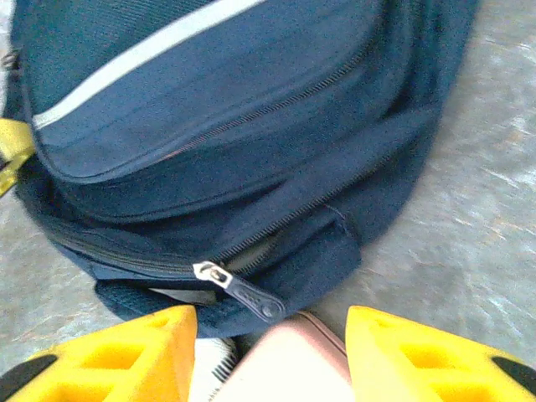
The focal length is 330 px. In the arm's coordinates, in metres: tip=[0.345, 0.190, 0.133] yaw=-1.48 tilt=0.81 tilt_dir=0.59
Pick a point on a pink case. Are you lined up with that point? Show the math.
Pink case: at (285, 368)
Spot straight below the gripper: (361, 298)
Error right in the picture: about -0.036 m
Error up in the picture: about -0.036 m
Picture right, in the arm's axes = (cos(yaw), sin(yaw)) = (cos(-1.48), sin(-1.48)) = (0.091, -0.996)
Picture up, in the arm's axes = (-sin(yaw), cos(yaw)) = (0.996, 0.091)
Move = error right * picture right + error up * picture up = -0.036 * (0.091, -0.996) + (-0.036) * (0.996, 0.091) = (-0.039, 0.033) m
Goal = tip + move = (0.345, 0.190) + (-0.039, 0.033) = (0.306, 0.223) m
Distance to move = sqrt((-0.039)^2 + 0.033^2) = 0.051 m
Lined up (within 0.02 m)? 0.051 >= 0.02, so no
